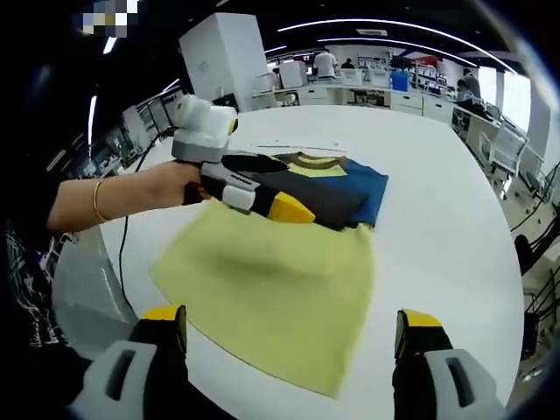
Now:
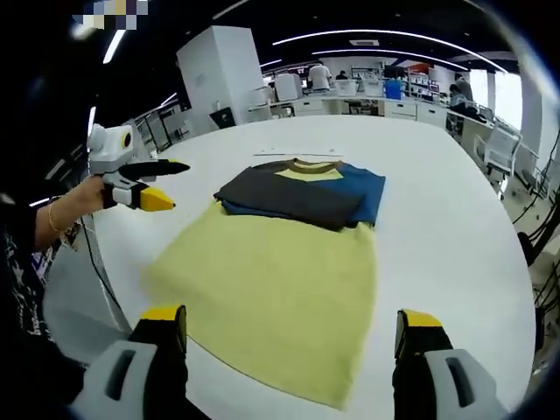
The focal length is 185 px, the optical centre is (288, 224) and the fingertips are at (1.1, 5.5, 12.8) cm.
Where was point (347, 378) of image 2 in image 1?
[340, 370]
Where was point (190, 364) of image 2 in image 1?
[190, 362]
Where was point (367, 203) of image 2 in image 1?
[369, 203]
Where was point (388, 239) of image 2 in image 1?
[387, 239]
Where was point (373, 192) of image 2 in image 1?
[375, 192]
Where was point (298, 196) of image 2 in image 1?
[301, 192]
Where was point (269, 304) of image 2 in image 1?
[270, 300]
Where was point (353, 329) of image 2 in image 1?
[348, 325]
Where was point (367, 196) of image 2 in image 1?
[370, 195]
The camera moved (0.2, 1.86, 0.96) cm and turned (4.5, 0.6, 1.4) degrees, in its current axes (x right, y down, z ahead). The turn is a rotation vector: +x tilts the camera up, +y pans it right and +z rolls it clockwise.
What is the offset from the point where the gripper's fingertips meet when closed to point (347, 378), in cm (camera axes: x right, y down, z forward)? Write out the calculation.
Same point in image 1: (340, 370)
Lens distortion: large, but it has little effect on this depth
Corrected for the turn = (340, 370) rotated by (-4.5, -0.6, -1.4) degrees = (345, 393)
Parallax in y = 393 − 378 = 15 px
Pixels from centre = 393 − 224 = 169 px
Depth = (focal length × move down − pixels from centre × move ahead) / parallax = (185 × 1.86 − 169 × 0.96) / 15 = (344.1 − 162.24) / 15 = 181.86 / 15 = 12.1 cm
Right of the camera ≈ 5.5 cm
Down from the camera ≈ 14.4 cm
Offset = (right, down, depth) − fingertips = (5.5, 14.4, 12.1) − (1.1, 5.5, 12.8) = (4.4, 8.9, -0.7) cm
Is that point where the fingertips would close? no
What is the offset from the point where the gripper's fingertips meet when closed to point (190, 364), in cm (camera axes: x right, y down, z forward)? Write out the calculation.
Same point in image 1: (190, 362)
Lens distortion: too large to triangulate
Estimated depth ≈ 14.5 cm
Right of the camera ≈ -11.4 cm
Down from the camera ≈ 16.2 cm
Offset = (right, down, depth) − fingertips = (-11.4, 16.2, 14.5) − (1.1, 5.5, 12.8) = (-12.5, 10.7, 1.7) cm
Is that point where the fingertips would close? no
